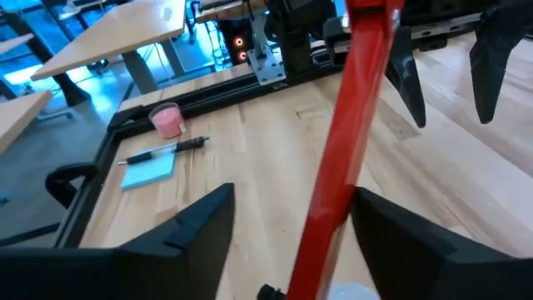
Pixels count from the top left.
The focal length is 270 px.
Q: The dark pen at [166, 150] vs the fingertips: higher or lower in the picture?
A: Higher.
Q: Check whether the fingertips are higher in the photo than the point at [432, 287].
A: Yes.
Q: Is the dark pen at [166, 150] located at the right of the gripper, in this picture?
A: No.
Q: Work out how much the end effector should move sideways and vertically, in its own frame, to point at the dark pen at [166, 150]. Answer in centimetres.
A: 17.0 left; 8.5 down
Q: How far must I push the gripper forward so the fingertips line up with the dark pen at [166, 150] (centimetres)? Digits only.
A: 29.9
